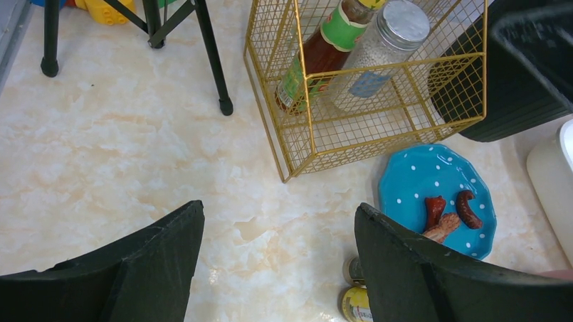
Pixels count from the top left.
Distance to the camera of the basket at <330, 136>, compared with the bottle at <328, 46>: farther.
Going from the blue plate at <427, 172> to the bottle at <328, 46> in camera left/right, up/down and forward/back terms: 18.5cm left, 12.9cm up and 17.2cm back.
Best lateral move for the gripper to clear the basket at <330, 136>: left.
